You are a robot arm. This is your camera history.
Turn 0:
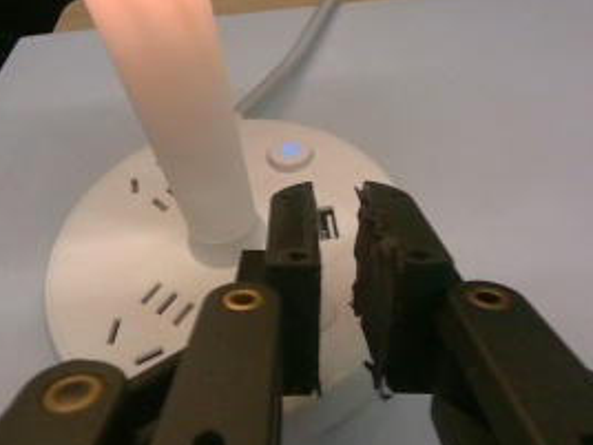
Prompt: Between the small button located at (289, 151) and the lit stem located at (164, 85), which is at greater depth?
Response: the small button

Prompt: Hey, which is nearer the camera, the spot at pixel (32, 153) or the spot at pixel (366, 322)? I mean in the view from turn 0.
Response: the spot at pixel (366, 322)

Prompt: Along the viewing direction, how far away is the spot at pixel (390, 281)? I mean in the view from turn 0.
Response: ~3.2 inches

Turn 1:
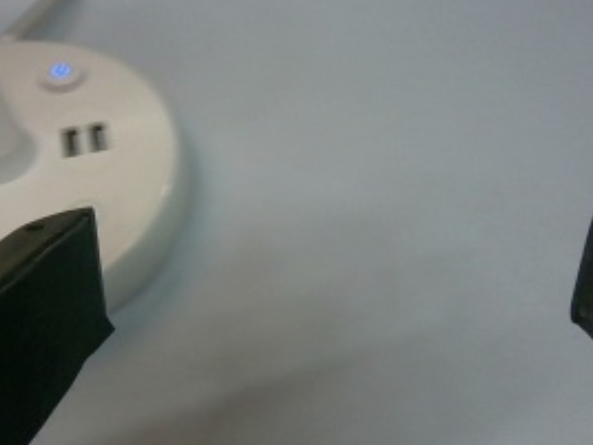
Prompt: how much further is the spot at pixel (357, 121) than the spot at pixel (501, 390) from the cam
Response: ~2.1 inches

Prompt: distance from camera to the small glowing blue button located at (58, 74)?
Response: ~7.0 inches

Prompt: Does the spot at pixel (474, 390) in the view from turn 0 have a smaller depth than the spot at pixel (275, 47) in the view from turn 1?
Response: yes

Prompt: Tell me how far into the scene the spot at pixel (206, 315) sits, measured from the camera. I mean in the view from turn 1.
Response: ~6.7 inches

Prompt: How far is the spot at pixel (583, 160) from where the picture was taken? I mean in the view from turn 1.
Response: ~8.8 inches

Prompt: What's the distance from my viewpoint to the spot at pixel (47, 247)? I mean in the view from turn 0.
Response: ~7.8 inches

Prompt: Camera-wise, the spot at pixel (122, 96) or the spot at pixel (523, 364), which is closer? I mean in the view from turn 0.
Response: the spot at pixel (523, 364)

